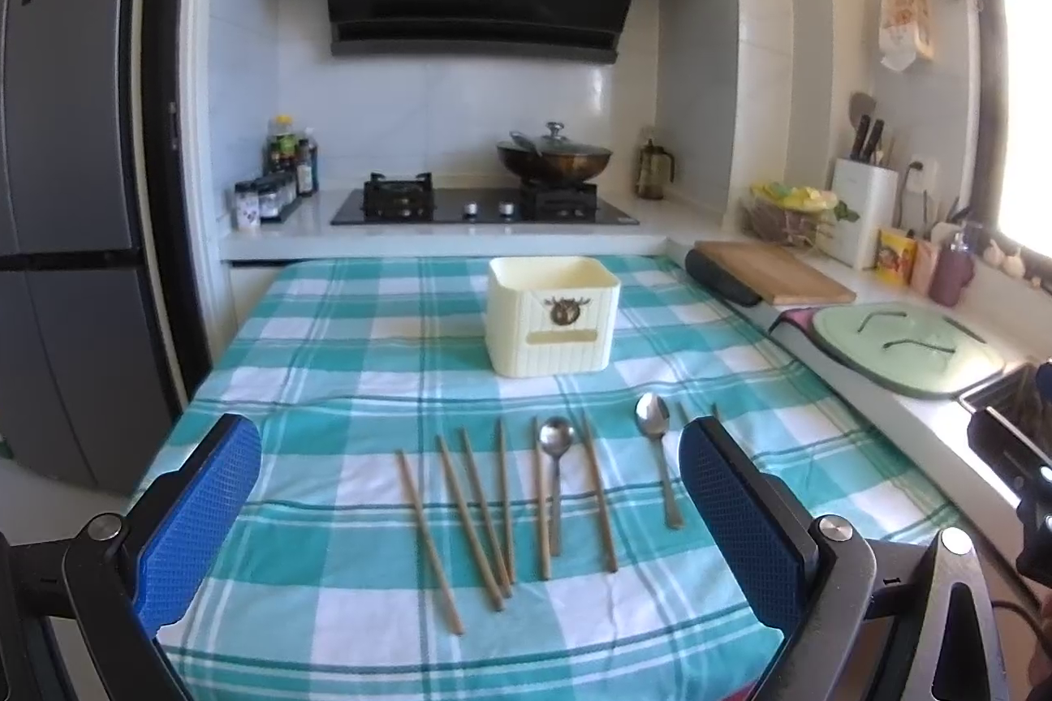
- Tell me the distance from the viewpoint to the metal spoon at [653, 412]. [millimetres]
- 535 millimetres
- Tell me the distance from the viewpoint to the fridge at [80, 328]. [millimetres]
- 984 millimetres
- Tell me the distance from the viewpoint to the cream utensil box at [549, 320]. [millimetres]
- 617 millimetres
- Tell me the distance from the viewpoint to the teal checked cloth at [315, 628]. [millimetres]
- 286 millimetres
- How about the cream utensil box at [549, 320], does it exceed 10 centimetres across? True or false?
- True
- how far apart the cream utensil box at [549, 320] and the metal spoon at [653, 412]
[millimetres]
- 172 millimetres
